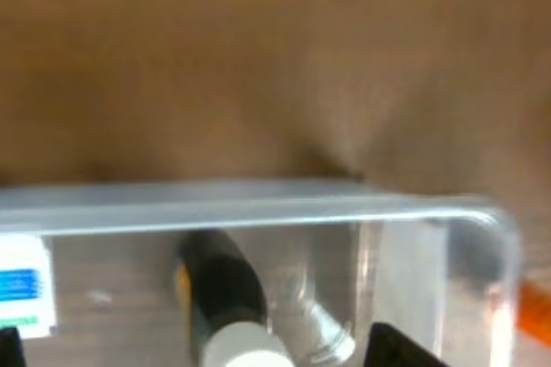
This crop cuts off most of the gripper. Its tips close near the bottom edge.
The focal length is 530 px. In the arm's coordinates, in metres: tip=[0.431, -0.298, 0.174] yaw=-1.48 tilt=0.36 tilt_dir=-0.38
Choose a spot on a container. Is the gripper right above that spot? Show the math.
Container: pixel (364, 254)
Where the gripper would land: (153, 230)
Error right in the picture ≈ 0.128 m
Error up in the picture ≈ -0.045 m
Picture right, in the arm's axes = (cos(yaw), sin(yaw)) = (cos(-1.48), sin(-1.48)) = (0.091, -0.996)
Picture up, in the arm's axes = (-sin(yaw), cos(yaw)) = (0.996, 0.091)
Move = error right × picture right + error up × picture up = 0.128 × (0.091, -0.996) + (-0.045) × (0.996, 0.091) = (-0.033, -0.132) m
Goal = tip + move = (0.431, -0.298) + (-0.033, -0.132) = (0.398, -0.430) m
Length of the move = √((-0.033)² + (-0.132)²) = 0.136 m
Lined up (within 0.02 m)? 0.136 ≥ 0.02, so no
